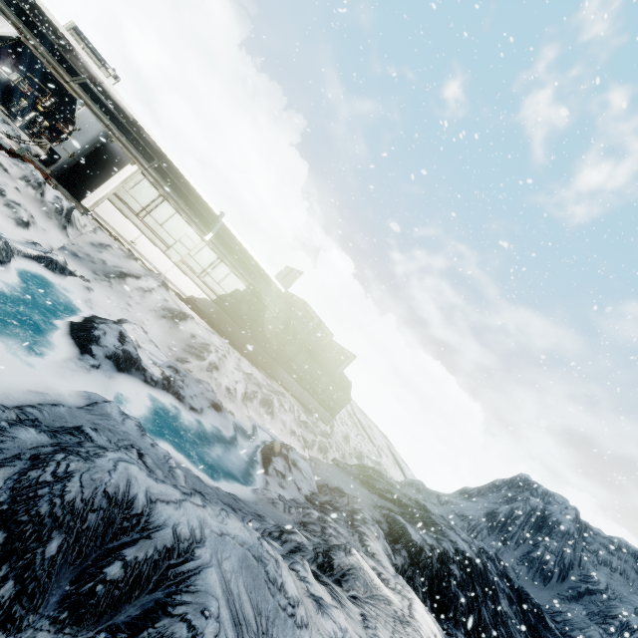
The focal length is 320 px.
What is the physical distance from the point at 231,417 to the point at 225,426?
1324 mm

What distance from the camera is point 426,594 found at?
893 cm

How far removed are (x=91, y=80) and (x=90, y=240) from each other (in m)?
7.74

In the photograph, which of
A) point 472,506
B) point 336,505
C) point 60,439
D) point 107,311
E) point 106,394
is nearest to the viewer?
point 60,439

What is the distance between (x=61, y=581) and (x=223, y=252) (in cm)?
1582

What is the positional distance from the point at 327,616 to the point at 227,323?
49.3 feet

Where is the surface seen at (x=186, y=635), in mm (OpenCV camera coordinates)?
(-733, 1756, 1770)

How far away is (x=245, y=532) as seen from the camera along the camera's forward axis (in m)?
2.78

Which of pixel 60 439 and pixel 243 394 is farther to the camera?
pixel 243 394

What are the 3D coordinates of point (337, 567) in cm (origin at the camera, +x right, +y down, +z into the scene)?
(26, 348, 446)

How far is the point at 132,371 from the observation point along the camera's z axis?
7.13 m

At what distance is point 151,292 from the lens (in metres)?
11.6

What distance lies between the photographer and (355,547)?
688cm

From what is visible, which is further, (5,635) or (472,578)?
(472,578)

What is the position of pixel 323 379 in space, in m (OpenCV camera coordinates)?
(0.30, 3.97, 20.98)

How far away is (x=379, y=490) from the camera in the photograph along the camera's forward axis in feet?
53.9

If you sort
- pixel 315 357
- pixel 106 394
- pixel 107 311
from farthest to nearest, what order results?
pixel 315 357 → pixel 107 311 → pixel 106 394

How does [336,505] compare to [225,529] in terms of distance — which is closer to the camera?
[225,529]

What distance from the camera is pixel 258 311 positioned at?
57.6ft

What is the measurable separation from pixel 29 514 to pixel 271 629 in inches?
69.7

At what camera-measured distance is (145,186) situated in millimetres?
13609

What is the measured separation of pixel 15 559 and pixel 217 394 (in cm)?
965

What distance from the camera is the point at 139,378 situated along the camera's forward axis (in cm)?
724
